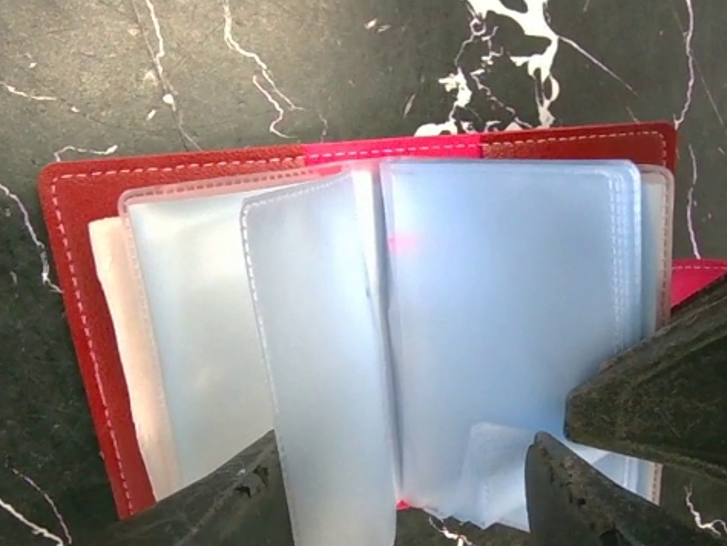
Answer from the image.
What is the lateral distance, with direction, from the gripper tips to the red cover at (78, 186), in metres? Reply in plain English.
The arm's lateral step to align the jaws with the red cover at (78, 186) is 0.071 metres left.
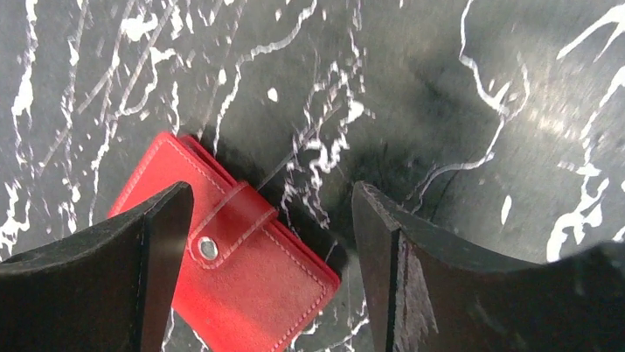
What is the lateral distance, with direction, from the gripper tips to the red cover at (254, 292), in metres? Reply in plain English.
The arm's lateral step to align the jaws with the red cover is 0.008 metres left.
